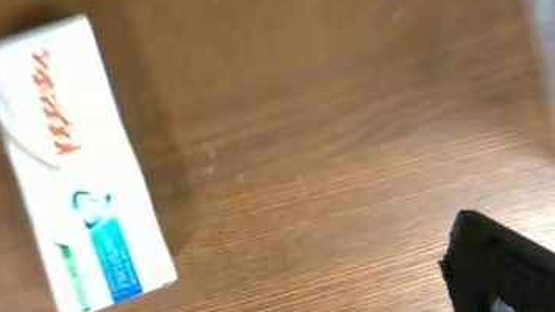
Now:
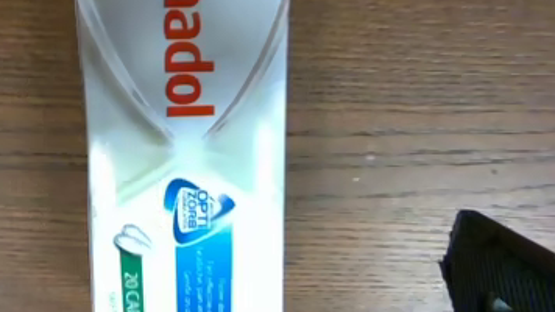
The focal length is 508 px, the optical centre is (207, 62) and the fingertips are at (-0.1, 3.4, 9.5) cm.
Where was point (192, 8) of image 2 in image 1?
[55, 98]
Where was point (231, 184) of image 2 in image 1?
[105, 185]
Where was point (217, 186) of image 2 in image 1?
[99, 189]
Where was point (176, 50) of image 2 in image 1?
[52, 121]
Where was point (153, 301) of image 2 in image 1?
[85, 273]
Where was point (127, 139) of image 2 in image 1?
[40, 176]
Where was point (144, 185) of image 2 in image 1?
[58, 200]
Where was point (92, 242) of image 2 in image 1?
[39, 245]
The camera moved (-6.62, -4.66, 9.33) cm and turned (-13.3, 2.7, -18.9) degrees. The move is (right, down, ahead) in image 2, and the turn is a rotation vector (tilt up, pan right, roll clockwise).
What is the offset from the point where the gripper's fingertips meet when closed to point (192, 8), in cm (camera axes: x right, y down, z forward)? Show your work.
In image 1: (55, 98)
Lens distortion: small
Corrected for the turn = (55, 98) rotated by (13.3, -2.7, 18.9) degrees = (41, -77)
Parallax in x = 41 − 192 = -151 px
Pixels from centre = 41 − 207 = -166 px
Depth = (focal length × move right − pixels from centre × move ahead) / parallax = (508 × (-6.62) − (-166) × 9.33) / (-151) = (-3362.96 − (-1548.78)) / (-151) = -1814.18 / (-151) = 12.0 cm
Right of the camera = (x − centre x) × depth / focal length = (192 − 207) × 12.0 / 508 = -0.4 cm
Down from the camera = (y − centre y) × depth / focal length = (8 − 62) × 12.0 / 508 = -1.3 cm
From the fingertips = (right, down, depth) − fingertips = (-0.4, -1.3, 12.0) − (-0.1, 3.4, 9.5) = (-0.3, -4.7, 2.5) cm
Between the fingers? no
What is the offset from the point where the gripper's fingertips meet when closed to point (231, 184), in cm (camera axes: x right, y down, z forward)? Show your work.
In image 1: (105, 185)
Lens distortion: small
Corrected for the turn = (105, 185) rotated by (13.3, -2.7, 18.9) degrees = (68, 25)
Parallax in x = 68 − 231 = -163 px
Pixels from centre = 68 − 207 = -139 px
Depth = (focal length × move right − pixels from centre × move ahead) / parallax = (508 × (-6.62) − (-139) × 9.33) / (-163) = (-3362.96 − (-1296.87)) / (-163) = -2066.09 / (-163) = 12.7 cm
Right of the camera = (x − centre x) × depth / focal length = (231 − 207) × 12.7 / 508 = 0.6 cm
Down from the camera = (y − centre y) × depth / focal length = (184 − 62) × 12.7 / 508 = 3.0 cm
From the fingertips = (right, down, depth) − fingertips = (0.6, 3.0, 12.7) − (-0.1, 3.4, 9.5) = (0.7, -0.4, 3.2) cm
Between the fingers? no
